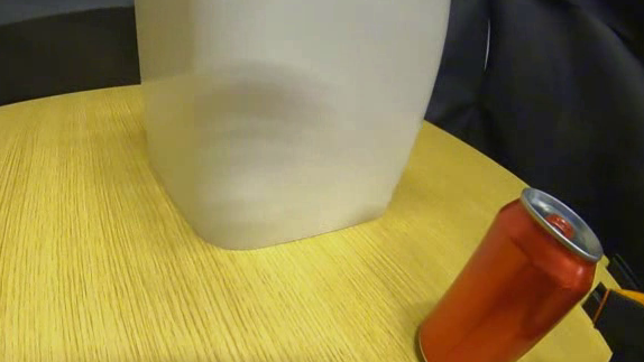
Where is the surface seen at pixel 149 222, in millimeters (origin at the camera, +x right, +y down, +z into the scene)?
(-116, 30, 222)

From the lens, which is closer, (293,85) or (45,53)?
(293,85)

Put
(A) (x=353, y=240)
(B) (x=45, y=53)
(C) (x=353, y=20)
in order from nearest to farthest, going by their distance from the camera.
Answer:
(C) (x=353, y=20), (A) (x=353, y=240), (B) (x=45, y=53)

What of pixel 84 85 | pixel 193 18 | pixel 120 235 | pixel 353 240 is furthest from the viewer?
pixel 84 85

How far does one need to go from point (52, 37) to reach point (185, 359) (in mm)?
590

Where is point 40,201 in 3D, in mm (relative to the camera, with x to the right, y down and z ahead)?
(-214, 6, 218)

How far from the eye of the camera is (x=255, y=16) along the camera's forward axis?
0.147 meters

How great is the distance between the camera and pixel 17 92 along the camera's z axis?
429 mm

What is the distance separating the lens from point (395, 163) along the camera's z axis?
0.257 meters

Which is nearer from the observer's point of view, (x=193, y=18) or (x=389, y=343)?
(x=193, y=18)

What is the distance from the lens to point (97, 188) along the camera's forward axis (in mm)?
249

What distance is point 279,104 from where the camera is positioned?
0.176 metres

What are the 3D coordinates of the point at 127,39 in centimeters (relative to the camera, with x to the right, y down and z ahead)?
(-28.8, -29.5, 51.0)

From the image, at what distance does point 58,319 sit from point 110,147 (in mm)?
247

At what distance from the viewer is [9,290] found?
0.438 ft

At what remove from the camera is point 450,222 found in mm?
329

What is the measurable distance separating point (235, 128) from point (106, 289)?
0.395 ft

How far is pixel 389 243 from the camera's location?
0.877 feet

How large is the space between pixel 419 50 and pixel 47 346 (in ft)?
0.918

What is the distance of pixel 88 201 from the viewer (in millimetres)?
231

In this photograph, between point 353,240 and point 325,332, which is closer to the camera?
point 325,332

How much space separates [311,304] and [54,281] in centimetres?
15.0

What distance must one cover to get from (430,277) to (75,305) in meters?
0.230
